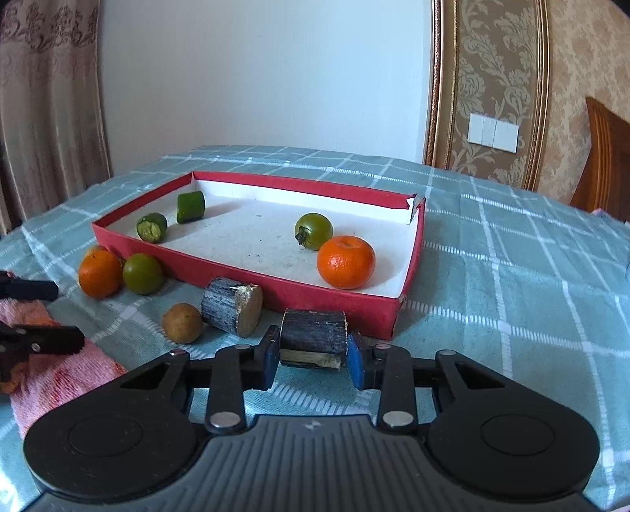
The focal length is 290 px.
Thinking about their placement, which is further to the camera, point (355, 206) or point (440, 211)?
point (440, 211)

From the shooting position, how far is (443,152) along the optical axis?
0.741 meters

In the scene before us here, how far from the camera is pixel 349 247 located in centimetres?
21.3

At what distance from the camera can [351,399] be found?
5.58 inches

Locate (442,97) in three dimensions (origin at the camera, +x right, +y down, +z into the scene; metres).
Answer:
(0.357, -0.450, 0.659)

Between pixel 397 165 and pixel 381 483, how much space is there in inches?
23.24

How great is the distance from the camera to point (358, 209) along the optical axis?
0.331 m

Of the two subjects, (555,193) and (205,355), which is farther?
(555,193)

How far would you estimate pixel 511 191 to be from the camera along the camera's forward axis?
482 mm

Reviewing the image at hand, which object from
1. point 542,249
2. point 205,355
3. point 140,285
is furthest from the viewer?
point 542,249

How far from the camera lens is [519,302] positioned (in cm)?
20.7

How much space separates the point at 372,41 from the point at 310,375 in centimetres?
90.6

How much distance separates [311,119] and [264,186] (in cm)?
59.4

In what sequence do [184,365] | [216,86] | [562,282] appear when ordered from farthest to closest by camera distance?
[216,86] > [562,282] > [184,365]

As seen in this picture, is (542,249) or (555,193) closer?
(542,249)

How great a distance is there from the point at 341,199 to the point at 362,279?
0.494 ft

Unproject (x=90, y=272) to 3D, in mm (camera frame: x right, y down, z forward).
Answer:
(-178, 8, 187)

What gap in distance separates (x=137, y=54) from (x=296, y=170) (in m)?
0.901

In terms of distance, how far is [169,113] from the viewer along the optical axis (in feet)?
2.858

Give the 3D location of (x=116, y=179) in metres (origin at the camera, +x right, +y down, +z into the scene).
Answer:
(-0.429, -0.182, 0.523)

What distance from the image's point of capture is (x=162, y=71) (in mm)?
785

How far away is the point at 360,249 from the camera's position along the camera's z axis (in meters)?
0.211

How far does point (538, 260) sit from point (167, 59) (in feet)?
3.805
